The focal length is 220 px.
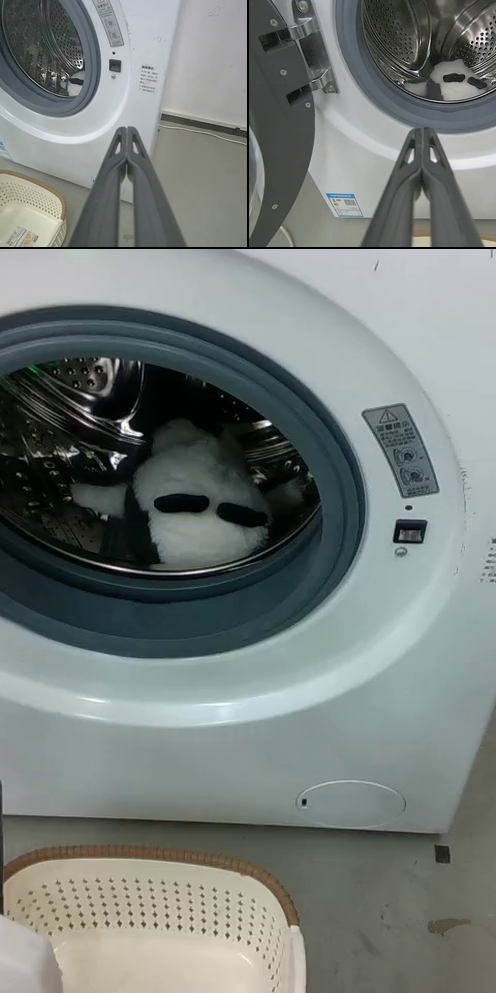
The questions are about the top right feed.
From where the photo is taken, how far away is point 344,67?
361 millimetres

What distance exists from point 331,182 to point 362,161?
0.112 m

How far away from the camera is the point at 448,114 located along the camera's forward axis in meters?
0.406

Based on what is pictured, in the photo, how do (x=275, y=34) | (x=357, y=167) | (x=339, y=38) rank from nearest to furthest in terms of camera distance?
(x=275, y=34), (x=339, y=38), (x=357, y=167)

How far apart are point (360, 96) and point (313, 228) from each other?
1.487ft

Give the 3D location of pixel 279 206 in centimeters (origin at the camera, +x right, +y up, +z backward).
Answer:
(-13.5, -12.3, -36.1)

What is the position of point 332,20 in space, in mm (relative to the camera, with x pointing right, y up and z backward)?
(-55, 143, -321)

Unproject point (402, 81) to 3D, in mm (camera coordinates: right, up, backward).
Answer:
(58, 84, -440)

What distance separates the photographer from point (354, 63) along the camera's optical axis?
0.350m

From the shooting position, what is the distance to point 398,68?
1.399 feet

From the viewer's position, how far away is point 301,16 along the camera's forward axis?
321 millimetres

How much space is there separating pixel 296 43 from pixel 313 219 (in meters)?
0.520

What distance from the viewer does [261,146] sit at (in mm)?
309

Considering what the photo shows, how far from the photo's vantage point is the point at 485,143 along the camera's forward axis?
1.255 ft

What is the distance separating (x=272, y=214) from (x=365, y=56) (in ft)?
0.892

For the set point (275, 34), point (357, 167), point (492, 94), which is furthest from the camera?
point (357, 167)

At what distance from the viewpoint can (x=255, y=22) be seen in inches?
10.36

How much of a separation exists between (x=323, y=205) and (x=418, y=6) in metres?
0.599

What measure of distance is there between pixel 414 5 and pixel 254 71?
0.259 m

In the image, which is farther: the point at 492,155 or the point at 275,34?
the point at 492,155

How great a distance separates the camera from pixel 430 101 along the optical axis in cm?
45.2

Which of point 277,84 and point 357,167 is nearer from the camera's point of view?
point 277,84

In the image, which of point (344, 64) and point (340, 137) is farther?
point (340, 137)
